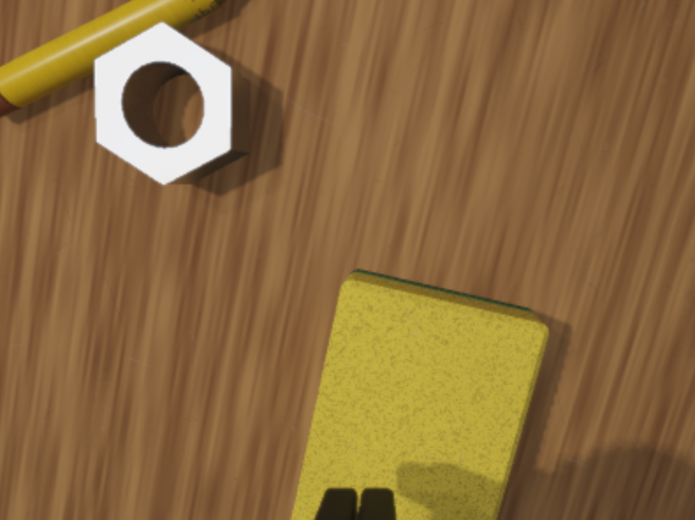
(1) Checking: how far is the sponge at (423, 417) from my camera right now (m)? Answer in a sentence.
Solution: From the lens, the sponge at (423, 417) is about 0.167 m away.
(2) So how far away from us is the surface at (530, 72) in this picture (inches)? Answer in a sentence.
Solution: The surface at (530, 72) appears at a camera distance of 6.9 in.
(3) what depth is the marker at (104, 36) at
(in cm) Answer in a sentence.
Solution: From where the picture was taken, the marker at (104, 36) is about 17.7 cm away.
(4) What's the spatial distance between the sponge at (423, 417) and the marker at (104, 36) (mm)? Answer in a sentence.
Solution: Measured point to point, the sponge at (423, 417) and the marker at (104, 36) are 146 mm apart.
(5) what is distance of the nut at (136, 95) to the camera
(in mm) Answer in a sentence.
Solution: The nut at (136, 95) appears at a camera distance of 178 mm.
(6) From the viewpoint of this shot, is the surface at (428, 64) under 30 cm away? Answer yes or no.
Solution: Yes.
